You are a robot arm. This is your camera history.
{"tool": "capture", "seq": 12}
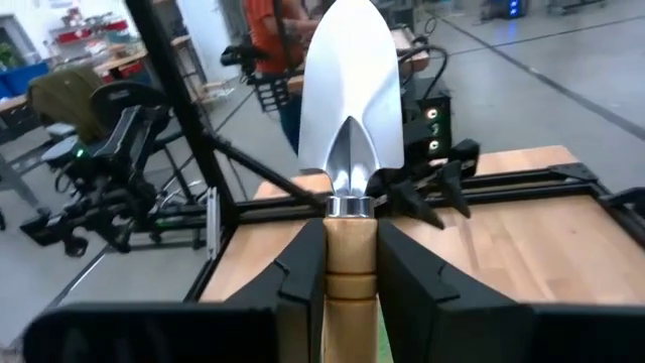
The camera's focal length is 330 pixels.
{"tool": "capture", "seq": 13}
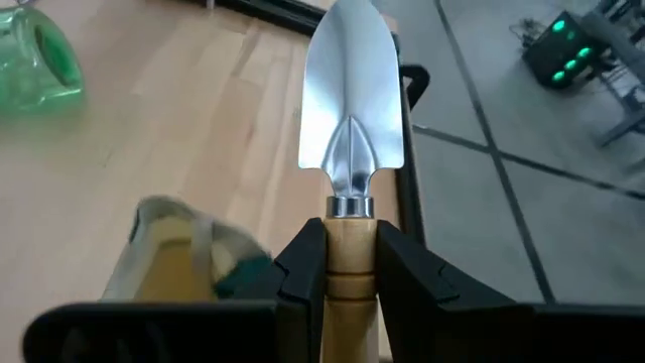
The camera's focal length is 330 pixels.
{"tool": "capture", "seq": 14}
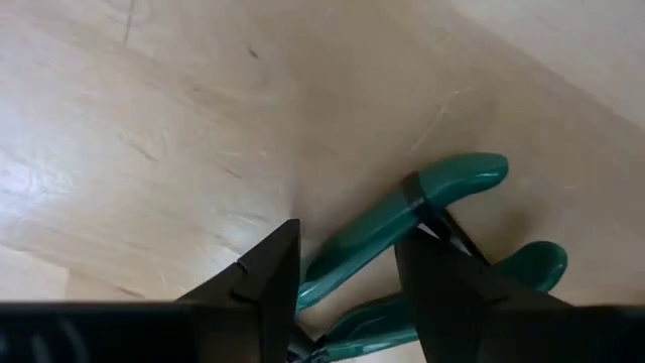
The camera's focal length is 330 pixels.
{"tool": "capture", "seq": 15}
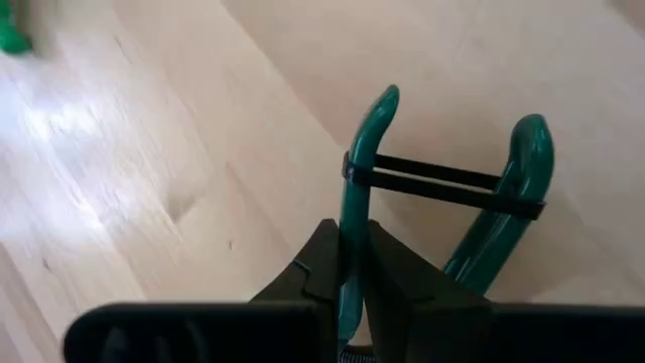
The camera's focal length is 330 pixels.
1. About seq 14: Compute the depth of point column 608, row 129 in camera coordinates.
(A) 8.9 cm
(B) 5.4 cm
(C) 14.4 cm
(A)
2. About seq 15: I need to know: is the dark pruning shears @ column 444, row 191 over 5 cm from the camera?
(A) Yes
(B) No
(A)
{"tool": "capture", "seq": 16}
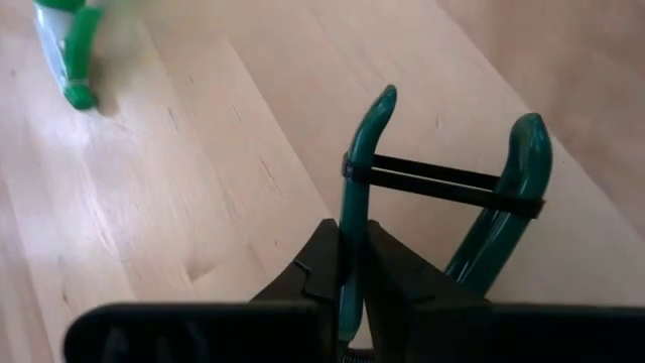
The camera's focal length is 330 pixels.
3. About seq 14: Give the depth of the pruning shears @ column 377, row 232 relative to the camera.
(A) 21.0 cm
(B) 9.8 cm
(B)
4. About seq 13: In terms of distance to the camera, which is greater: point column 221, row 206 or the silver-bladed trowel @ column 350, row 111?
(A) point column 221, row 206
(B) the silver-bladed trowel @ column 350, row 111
(A)
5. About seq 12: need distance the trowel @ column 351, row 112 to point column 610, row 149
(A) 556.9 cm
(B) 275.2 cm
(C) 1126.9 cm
(B)
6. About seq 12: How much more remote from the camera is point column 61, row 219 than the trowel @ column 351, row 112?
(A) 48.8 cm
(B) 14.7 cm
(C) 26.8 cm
(A)
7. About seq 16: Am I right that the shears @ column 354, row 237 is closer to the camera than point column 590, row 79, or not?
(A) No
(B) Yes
(B)
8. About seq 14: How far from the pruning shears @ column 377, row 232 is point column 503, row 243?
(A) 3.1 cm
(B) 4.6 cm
(B)
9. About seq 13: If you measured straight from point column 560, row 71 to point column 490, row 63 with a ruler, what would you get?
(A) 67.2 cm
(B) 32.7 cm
(A)
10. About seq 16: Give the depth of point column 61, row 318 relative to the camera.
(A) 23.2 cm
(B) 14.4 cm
(A)
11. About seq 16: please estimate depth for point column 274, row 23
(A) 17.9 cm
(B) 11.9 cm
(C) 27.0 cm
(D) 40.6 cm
(A)
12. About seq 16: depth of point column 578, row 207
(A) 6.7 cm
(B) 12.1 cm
(B)
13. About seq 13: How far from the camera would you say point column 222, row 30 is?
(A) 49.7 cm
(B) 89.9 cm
(A)
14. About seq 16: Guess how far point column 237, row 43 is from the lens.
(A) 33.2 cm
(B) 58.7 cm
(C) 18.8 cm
(C)
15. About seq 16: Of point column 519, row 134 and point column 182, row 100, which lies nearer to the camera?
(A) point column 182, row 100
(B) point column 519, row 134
(B)
